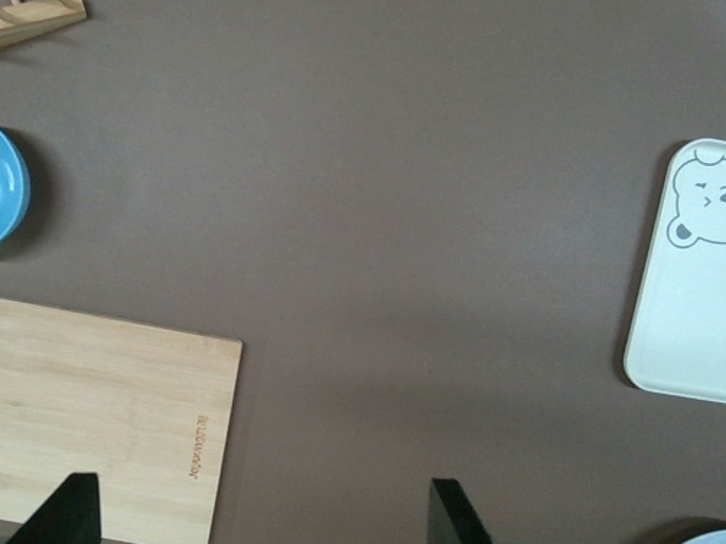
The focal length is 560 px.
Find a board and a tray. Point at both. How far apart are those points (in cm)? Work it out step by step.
Board: at (81, 413), depth ≈ 58.3 cm
Tray: at (700, 293), depth ≈ 58.3 cm
Difference in the image plane ≈ 66.2 cm
Depth difference = 58.3 − 58.3 = 0.0 cm
Total distance = √(difference in the image plane² + depth difference²) = √(66.2² + 0.0²) = 66.2 cm
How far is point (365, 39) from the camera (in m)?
0.558
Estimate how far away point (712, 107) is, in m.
0.568
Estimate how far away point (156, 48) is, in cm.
55.7
